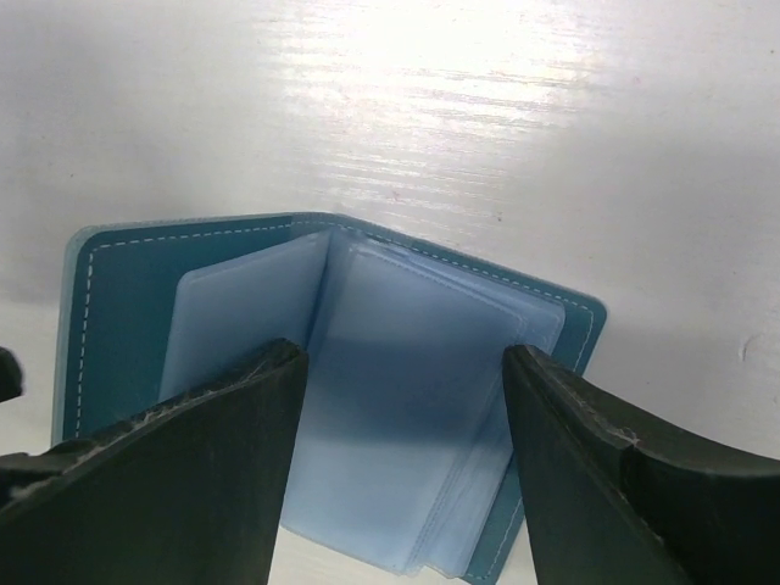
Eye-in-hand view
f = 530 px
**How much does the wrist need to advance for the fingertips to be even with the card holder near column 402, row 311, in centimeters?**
1.5 centimeters

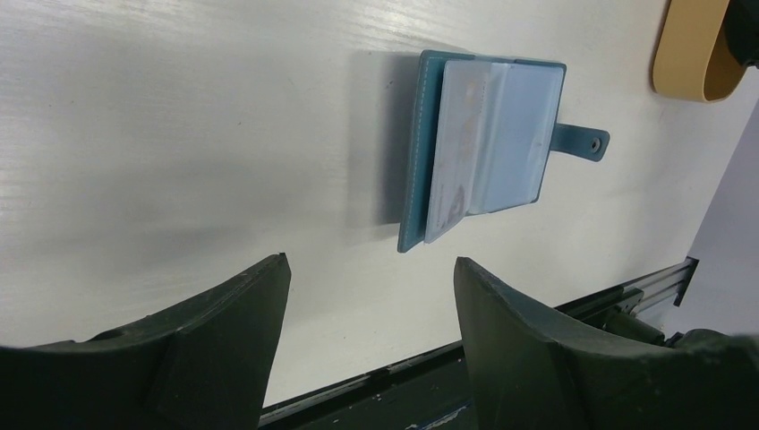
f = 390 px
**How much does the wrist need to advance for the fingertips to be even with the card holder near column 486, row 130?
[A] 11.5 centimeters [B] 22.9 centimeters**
A

